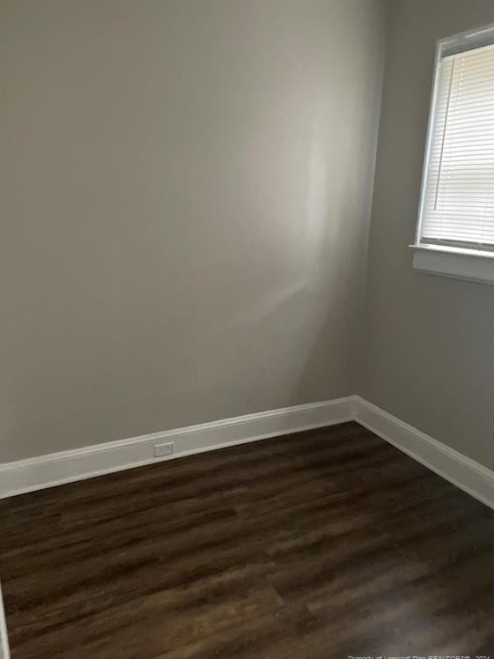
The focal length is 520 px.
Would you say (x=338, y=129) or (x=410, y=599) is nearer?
(x=410, y=599)

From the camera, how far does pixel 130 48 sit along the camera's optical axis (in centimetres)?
214

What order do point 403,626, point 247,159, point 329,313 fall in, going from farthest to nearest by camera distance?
point 329,313, point 247,159, point 403,626

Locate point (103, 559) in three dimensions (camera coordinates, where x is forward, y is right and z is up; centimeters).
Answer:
(197, -55, -87)

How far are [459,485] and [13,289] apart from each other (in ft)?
7.30

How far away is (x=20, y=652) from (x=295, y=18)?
9.06ft

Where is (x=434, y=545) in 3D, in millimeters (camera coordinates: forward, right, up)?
(2092, 758, -873)

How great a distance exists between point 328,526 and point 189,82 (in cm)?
202

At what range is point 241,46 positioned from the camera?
2.35m

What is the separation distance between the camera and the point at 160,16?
85.0 inches

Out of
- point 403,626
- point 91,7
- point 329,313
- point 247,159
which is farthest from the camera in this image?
point 329,313

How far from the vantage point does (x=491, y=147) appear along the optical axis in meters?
2.24

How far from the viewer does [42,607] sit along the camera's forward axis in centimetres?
175

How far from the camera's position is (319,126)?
2.63 metres

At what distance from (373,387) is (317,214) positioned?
1059 mm

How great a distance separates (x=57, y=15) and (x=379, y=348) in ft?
7.30

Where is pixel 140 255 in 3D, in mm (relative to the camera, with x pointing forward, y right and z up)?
(2368, -489, 342)

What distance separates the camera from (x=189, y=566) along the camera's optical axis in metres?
1.95

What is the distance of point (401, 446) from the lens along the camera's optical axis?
2830 millimetres

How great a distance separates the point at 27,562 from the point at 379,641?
1290 millimetres

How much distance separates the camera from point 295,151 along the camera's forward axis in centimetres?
261

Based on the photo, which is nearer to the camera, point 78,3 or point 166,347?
point 78,3
